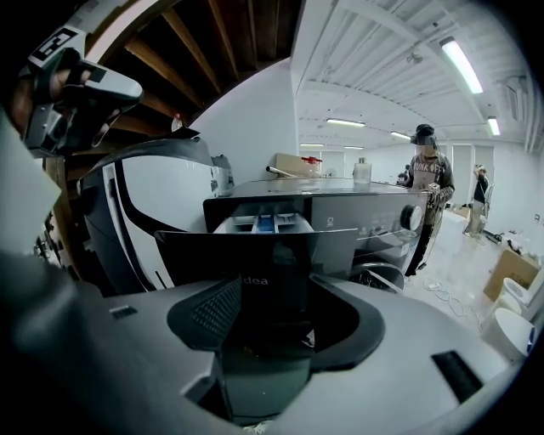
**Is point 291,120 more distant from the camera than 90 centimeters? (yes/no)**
yes

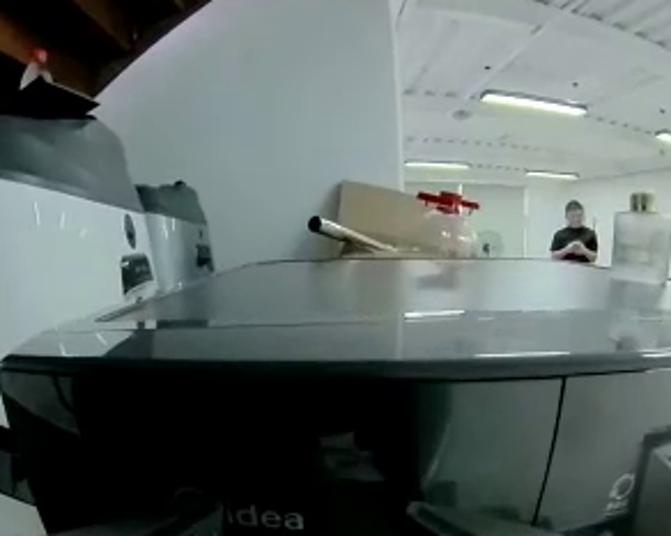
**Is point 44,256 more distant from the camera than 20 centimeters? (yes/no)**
yes

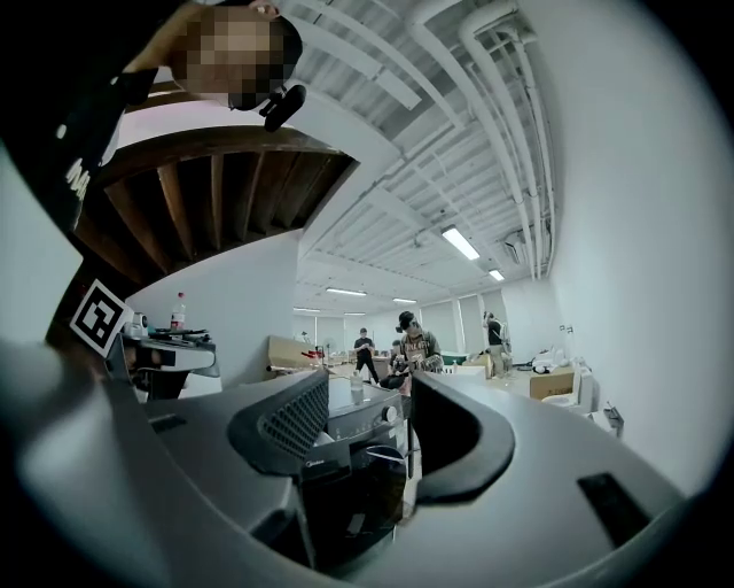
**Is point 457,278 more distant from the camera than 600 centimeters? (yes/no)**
no

